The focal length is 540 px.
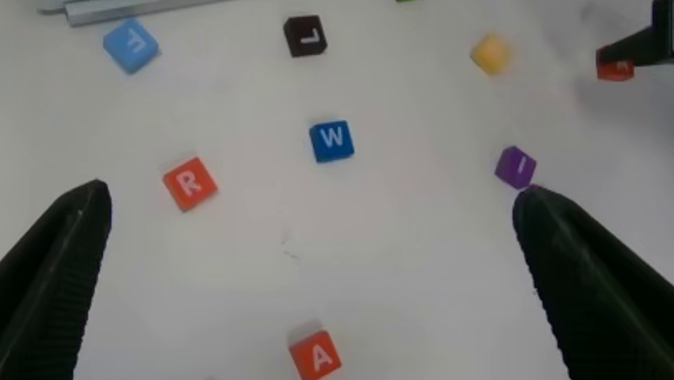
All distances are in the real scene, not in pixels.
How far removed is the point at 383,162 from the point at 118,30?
0.243 meters

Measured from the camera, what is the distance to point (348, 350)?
427 mm

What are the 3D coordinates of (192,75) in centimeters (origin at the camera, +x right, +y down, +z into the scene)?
(-11.7, -9.2, 42.7)

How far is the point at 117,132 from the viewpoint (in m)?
0.390

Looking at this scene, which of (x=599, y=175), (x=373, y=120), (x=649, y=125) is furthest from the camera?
(x=649, y=125)

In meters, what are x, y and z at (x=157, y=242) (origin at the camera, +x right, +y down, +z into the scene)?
(-0.133, 0.039, 0.383)

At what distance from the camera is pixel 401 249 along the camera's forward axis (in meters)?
0.471

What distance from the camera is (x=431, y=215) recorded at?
19.41 inches

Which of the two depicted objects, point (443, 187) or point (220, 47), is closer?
point (220, 47)

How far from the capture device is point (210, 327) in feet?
1.261

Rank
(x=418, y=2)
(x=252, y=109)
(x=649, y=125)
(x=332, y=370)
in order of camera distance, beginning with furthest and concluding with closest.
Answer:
(x=649, y=125), (x=418, y=2), (x=252, y=109), (x=332, y=370)

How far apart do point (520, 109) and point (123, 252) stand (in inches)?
16.09

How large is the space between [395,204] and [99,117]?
0.836ft

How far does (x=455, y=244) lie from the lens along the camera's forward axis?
496 millimetres

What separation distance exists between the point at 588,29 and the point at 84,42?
0.534 m

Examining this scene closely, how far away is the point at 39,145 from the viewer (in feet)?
1.193

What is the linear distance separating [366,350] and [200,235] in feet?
0.533

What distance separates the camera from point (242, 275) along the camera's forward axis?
405mm

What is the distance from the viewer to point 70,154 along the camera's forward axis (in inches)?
14.63

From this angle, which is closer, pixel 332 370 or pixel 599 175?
pixel 332 370

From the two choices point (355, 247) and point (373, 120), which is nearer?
point (355, 247)

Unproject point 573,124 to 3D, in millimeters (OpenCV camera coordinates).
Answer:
(243, -67, 598)

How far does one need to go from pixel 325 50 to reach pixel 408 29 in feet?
0.313
